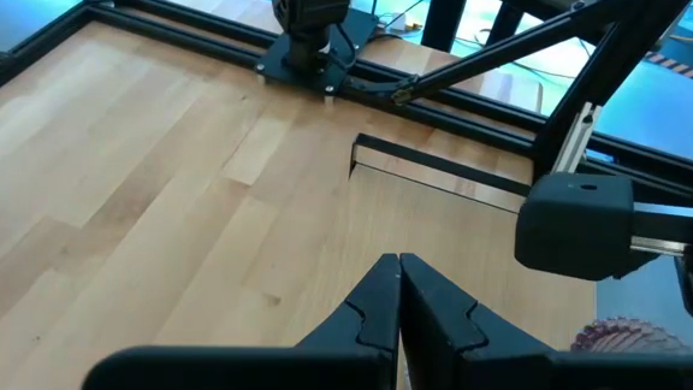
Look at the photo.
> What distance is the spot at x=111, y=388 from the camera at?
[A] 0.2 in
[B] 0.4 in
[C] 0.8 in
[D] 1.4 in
[D] 1.4 in
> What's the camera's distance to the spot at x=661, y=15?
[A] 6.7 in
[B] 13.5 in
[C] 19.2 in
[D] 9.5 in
[B] 13.5 in
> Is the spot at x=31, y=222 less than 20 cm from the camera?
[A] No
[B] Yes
[A] No
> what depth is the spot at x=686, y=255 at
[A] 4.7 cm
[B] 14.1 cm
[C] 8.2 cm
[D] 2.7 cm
[B] 14.1 cm
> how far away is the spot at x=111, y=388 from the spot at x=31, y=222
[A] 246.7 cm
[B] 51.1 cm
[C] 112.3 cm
[B] 51.1 cm
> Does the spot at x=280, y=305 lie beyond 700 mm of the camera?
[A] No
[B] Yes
[A] No
